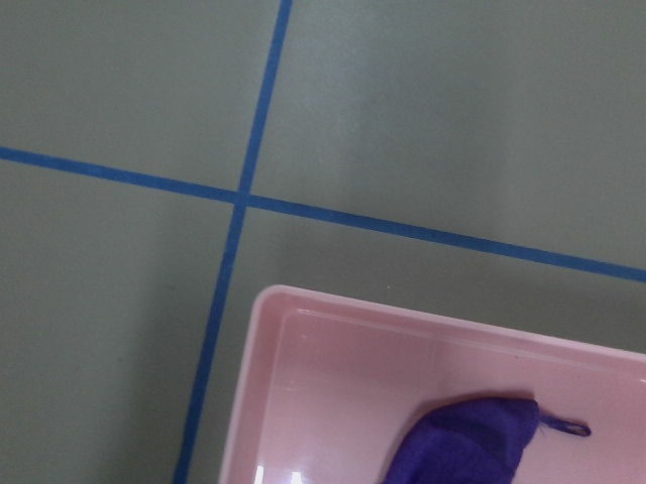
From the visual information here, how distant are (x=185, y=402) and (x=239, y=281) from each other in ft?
0.322

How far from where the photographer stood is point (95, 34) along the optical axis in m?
0.397

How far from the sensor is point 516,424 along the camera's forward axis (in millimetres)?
340

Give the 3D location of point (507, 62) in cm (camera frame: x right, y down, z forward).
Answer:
(15.6, -15.3, 39.9)

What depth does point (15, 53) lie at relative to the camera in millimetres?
393

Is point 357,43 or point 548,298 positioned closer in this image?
point 548,298

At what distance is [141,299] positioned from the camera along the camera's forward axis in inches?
14.22

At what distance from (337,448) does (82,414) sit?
19.1cm

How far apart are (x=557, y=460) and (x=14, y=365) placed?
0.413m

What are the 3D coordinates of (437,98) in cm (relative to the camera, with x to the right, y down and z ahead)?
(9.5, -12.0, 39.2)

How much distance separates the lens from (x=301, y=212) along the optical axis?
0.374 metres

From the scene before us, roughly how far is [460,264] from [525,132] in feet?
0.413

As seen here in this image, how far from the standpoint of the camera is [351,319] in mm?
356

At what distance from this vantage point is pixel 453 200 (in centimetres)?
37.8

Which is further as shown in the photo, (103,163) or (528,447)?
(103,163)

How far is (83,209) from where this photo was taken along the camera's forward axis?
1.222 ft

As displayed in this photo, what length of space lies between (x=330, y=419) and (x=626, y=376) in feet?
0.746

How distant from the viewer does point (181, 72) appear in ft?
1.288

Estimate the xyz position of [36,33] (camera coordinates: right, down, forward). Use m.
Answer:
(-0.245, -0.177, 0.397)

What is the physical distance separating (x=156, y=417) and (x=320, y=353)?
0.130m
